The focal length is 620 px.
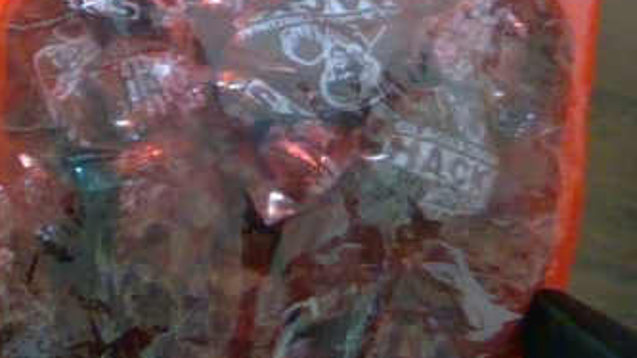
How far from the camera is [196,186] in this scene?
7.7 centimetres

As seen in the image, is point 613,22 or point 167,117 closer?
point 167,117

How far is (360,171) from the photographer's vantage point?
80mm

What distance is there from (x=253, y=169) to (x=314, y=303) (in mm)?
18

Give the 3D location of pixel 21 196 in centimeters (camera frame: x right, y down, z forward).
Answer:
(-3.8, 0.2, 7.5)

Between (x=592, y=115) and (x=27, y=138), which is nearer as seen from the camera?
(x=27, y=138)

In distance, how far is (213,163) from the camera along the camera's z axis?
78 millimetres

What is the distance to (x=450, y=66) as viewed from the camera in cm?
8.4

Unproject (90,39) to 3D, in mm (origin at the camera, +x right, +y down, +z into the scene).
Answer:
(-30, -18, 76)

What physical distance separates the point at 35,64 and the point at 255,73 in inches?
1.14

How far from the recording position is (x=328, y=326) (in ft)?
0.264

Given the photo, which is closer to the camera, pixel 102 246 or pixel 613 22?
pixel 102 246

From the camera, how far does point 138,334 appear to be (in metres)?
0.076

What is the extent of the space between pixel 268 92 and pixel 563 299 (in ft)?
0.170

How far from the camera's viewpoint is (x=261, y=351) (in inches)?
3.10

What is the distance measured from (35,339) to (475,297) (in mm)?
57

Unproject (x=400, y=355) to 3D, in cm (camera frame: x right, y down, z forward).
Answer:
(1.0, 2.2, 8.4)

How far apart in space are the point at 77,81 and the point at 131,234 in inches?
0.82

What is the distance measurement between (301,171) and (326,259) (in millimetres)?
11

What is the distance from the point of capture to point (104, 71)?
0.250 feet

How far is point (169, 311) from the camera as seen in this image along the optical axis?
76 mm
